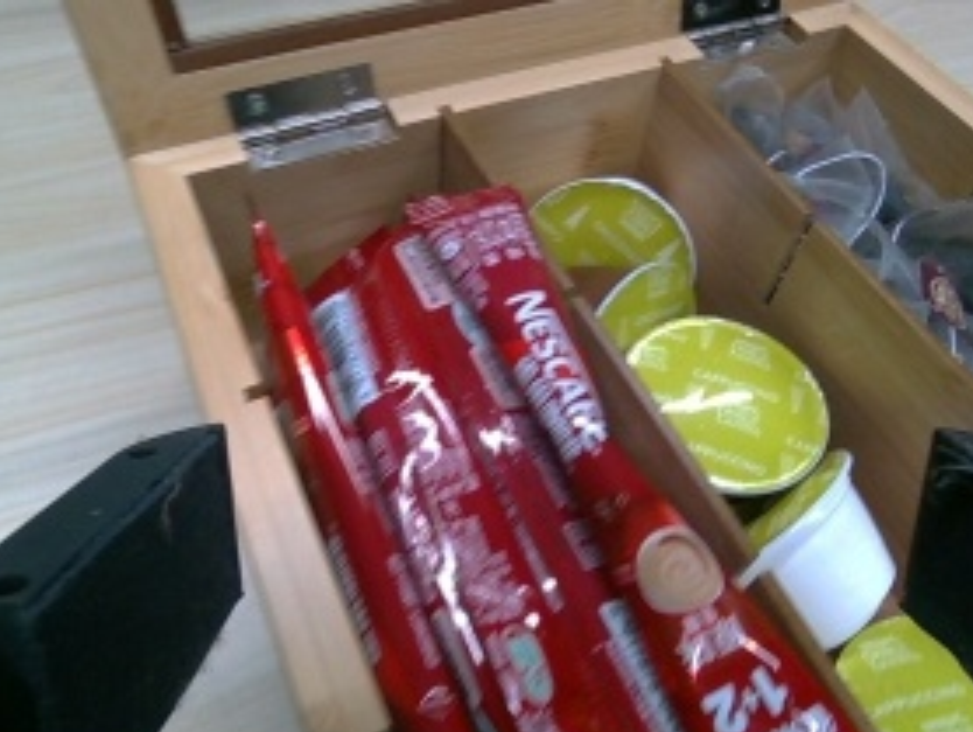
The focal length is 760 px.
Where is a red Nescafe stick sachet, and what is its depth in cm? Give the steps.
Pixel: (428, 716)
Endpoints: (332, 551), (387, 528)
Size in the image = √((387 - 332)² + (551 - 528)²) = 60 px
Physical size ≈ 1.0 cm
Depth = focal length × physical size / size in the image = 760 × 1.0 / 60 = 12.7 cm
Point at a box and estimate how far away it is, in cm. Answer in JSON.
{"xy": [544, 96], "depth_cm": 20.9}
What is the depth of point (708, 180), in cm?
21.7
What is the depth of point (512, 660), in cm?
12.1
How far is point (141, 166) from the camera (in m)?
0.181
